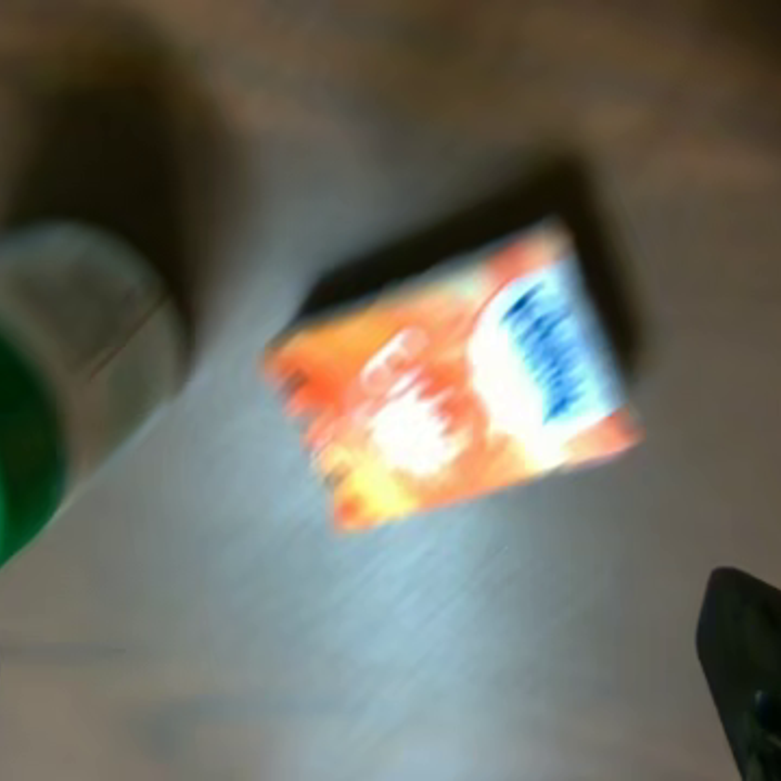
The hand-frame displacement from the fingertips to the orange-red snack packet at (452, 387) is 2.8 centimetres right, 0.5 centimetres up and 7.3 centimetres forward.
